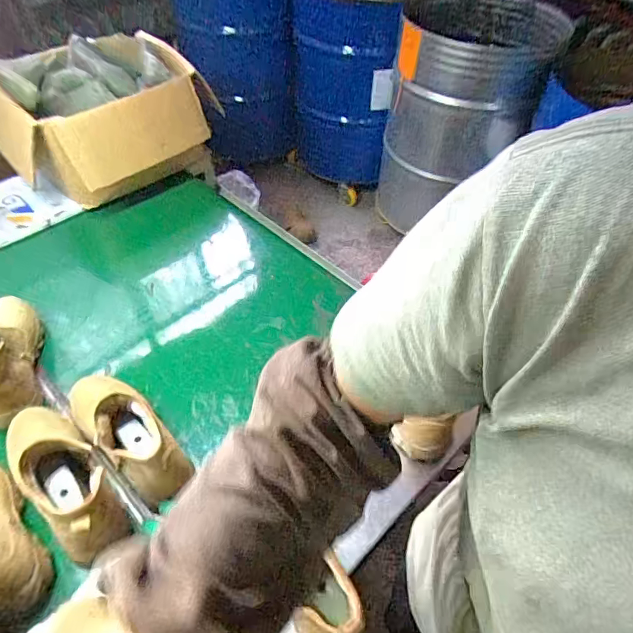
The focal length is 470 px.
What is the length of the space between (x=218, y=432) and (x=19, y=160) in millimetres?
820

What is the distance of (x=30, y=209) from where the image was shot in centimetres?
116.8

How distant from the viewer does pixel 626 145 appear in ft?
0.582

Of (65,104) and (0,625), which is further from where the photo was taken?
(65,104)

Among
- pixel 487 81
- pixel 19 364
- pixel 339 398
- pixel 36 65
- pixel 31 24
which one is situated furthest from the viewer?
pixel 31 24

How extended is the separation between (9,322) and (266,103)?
134.1cm

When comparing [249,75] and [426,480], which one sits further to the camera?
[249,75]

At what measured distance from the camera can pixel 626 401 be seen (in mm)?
187

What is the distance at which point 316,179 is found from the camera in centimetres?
203.4

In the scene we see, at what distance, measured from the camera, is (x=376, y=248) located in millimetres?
2121

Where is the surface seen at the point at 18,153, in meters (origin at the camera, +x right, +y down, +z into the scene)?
(-0.694, -0.380, 1.108)

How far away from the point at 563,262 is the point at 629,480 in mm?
99

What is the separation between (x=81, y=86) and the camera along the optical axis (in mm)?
1079

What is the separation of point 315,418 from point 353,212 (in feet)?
6.285

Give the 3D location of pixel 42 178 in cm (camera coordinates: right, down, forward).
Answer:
(-65.3, -32.9, 113.3)

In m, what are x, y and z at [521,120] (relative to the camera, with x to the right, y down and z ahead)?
(0.625, -0.597, 1.397)

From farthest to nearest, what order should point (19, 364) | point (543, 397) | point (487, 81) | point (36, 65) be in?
point (487, 81)
point (36, 65)
point (19, 364)
point (543, 397)

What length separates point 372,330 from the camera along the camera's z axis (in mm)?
304

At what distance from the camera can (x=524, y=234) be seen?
196 mm

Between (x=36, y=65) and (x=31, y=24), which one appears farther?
(x=31, y=24)

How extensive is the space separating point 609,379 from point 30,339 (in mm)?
941

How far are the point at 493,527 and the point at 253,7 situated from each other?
1770mm

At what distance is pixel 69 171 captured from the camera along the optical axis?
3.594 ft
